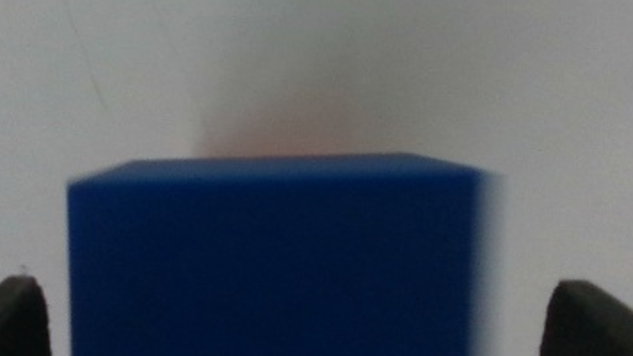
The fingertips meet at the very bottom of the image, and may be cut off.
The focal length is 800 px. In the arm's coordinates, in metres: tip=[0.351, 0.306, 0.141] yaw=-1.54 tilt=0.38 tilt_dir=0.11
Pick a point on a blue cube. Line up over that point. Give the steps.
Blue cube: at (278, 303)
Going straight down, the gripper lands at: (287, 312)
Offset right in the image ≈ -0.002 m
Offset up in the image ≈ 0.002 m
Image right, in the arm's axes = (cos(yaw), sin(yaw)) = (cos(-1.54), sin(-1.54)) = (0.031, -1.000)
Image up, in the arm's axes = (-sin(yaw), cos(yaw)) = (1.000, 0.031)
Move = offset right × image right + offset up × image up = -0.002 × (0.031, -1.000) + 0.002 × (1.000, 0.031) = (0.002, 0.002) m
Target = tip + move = (0.351, 0.306) + (0.002, 0.002) = (0.353, 0.308) m
Distance to move = √(0.002² + 0.002²) = 0.003 m
Lined up to begin with (within 0.02 m)? 0.003 < 0.02, so yes
